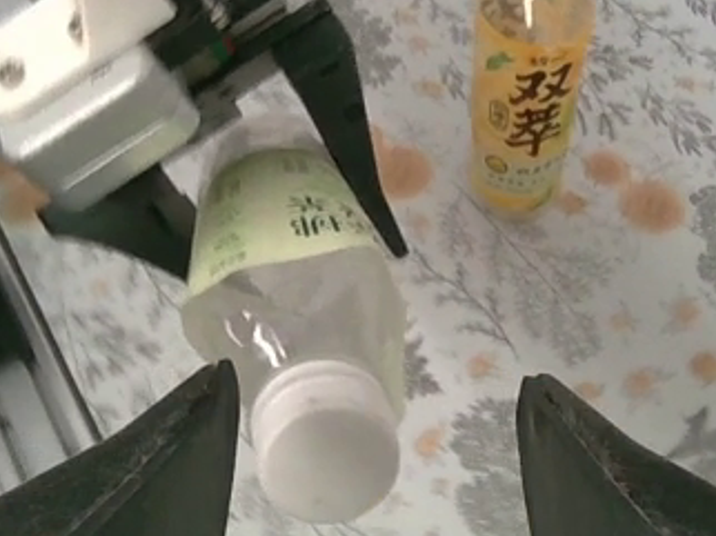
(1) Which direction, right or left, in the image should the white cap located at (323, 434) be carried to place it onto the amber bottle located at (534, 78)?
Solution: right
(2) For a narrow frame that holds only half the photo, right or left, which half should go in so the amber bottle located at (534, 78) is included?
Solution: right
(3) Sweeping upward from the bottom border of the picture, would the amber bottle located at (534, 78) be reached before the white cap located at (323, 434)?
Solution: no
